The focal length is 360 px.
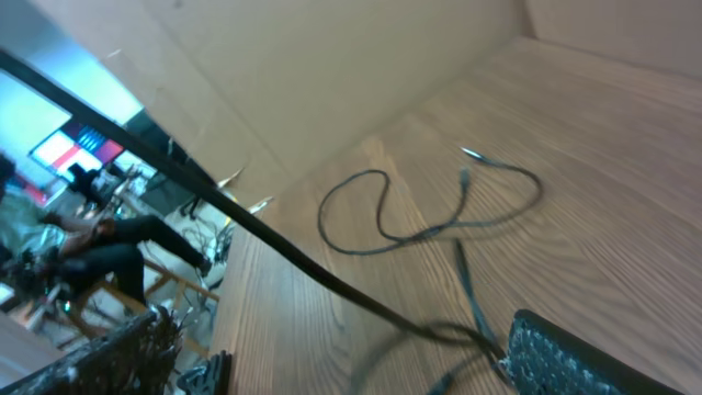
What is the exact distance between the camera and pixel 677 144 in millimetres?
394

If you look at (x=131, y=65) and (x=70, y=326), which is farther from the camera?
(x=70, y=326)

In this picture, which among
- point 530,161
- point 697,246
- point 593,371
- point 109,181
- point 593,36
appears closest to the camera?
point 593,371

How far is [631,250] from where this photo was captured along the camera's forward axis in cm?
34.3

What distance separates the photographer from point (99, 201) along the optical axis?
223.4 centimetres

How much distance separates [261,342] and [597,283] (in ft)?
1.474

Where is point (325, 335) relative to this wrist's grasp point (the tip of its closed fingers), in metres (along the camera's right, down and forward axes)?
(-0.031, 0.155, 0.389)

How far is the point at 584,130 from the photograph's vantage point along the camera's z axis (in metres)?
0.485

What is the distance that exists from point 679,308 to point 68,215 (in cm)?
247.2

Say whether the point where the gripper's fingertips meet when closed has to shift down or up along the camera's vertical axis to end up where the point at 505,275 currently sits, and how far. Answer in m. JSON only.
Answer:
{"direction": "down", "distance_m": 0.055}

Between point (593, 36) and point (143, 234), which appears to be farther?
point (143, 234)

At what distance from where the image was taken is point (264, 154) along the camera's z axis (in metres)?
0.837

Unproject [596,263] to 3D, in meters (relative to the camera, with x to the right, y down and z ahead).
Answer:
(0.248, 0.068, 0.352)

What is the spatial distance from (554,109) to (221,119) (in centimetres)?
63.9

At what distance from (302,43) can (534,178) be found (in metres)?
0.515

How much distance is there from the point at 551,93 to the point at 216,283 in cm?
239.6

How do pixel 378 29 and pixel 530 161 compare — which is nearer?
pixel 530 161

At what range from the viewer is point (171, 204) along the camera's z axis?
12.886 ft

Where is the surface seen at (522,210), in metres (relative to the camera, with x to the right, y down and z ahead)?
(0.221, 0.018, 0.448)

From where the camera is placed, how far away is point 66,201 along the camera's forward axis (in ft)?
6.728

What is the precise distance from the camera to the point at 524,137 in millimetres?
540

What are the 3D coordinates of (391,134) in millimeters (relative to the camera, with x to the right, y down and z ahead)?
(96, -137, 794)

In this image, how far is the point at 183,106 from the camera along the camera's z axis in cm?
74.5

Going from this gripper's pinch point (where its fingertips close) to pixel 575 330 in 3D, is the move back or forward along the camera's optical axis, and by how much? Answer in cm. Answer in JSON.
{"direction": "forward", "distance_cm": 22.6}

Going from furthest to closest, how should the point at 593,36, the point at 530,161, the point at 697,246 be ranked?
the point at 593,36 > the point at 530,161 > the point at 697,246

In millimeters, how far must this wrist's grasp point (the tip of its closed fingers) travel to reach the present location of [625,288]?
345

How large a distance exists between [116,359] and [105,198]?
2715mm
